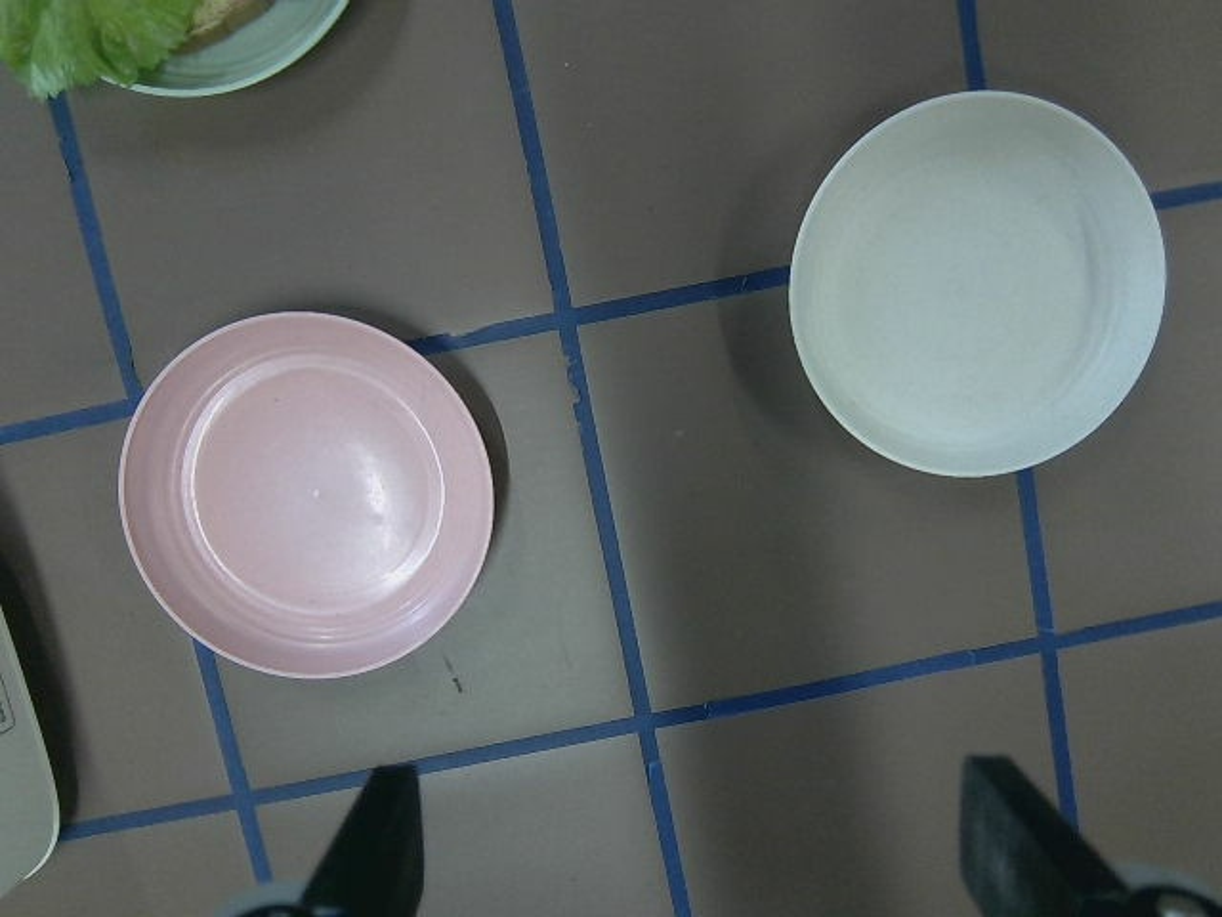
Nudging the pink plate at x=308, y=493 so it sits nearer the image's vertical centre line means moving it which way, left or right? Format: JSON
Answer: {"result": "right"}
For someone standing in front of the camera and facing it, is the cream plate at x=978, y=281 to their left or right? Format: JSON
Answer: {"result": "left"}
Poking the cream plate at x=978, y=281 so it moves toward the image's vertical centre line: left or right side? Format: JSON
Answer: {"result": "right"}
